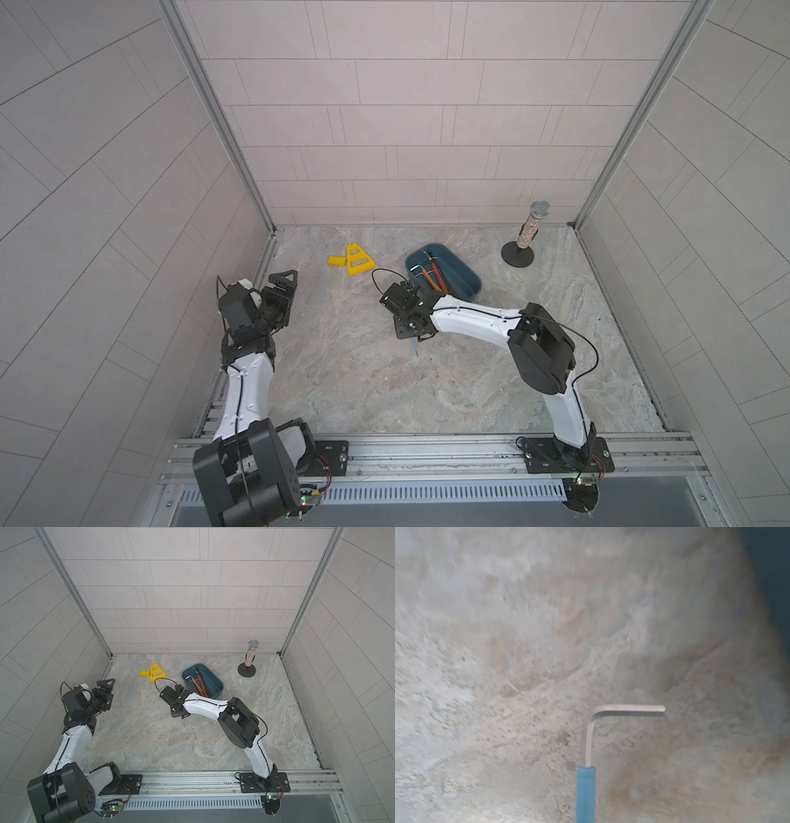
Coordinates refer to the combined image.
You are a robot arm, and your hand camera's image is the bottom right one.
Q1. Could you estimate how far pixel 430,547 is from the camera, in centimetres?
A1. 13.5 centimetres.

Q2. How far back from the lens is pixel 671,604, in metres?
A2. 0.130 metres.

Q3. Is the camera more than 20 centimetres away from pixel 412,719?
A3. Nope.

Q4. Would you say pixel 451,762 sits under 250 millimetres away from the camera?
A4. Yep.

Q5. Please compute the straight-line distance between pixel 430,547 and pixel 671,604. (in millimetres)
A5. 120 millimetres.

